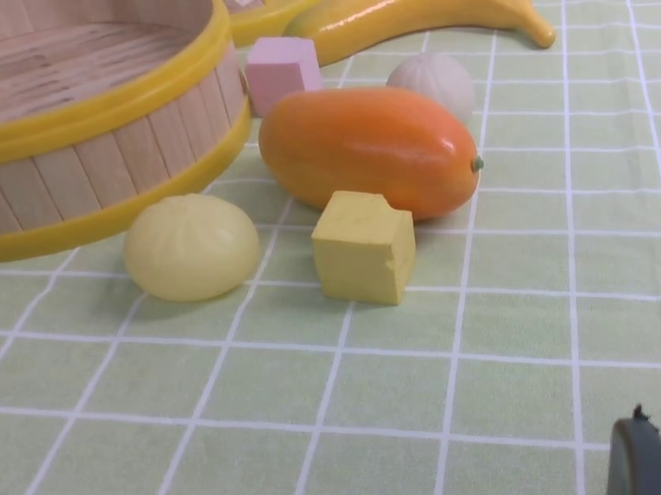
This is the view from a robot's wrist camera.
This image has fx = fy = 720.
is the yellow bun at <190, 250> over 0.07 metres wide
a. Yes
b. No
b
